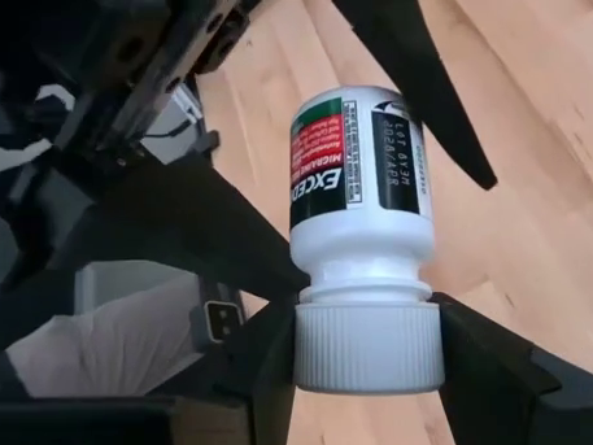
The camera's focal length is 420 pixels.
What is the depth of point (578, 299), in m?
0.281
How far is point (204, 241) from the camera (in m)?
0.136
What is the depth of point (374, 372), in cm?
8.1
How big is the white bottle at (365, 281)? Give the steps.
Actual size ~ 6.7 cm
Opposite edges: (360, 87), (369, 394)
Size in pixels = sqrt((369 - 360)**2 + (394 - 87)**2) = 307 px
